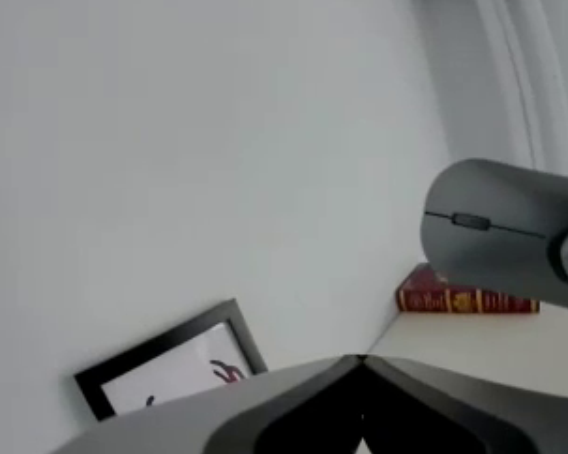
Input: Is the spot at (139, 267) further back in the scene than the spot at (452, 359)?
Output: nope
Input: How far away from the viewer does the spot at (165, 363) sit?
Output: 23.1 centimetres
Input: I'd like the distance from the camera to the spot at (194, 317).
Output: 25.8 centimetres
